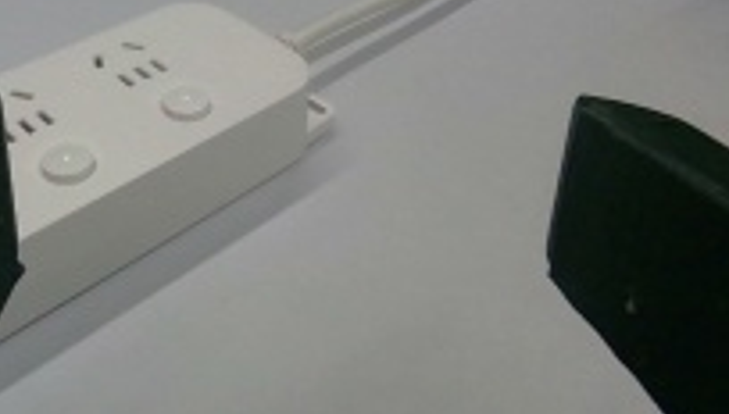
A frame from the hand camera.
Estimate the real-world distance between the point at (x=655, y=76) and the point at (x=83, y=126). Answer: It comes to 22.9 centimeters.
Can you estimate how far the point at (x=37, y=190) is from the point at (x=355, y=240)? Answer: 9.6 centimeters
Measure the point at (x=26, y=23) to the point at (x=516, y=98), straight line. Answer: Roughly 20.4 centimeters in a straight line.
